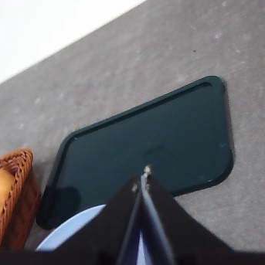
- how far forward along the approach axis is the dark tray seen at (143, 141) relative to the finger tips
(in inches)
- 11.4 in
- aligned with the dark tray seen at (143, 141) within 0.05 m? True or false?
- False
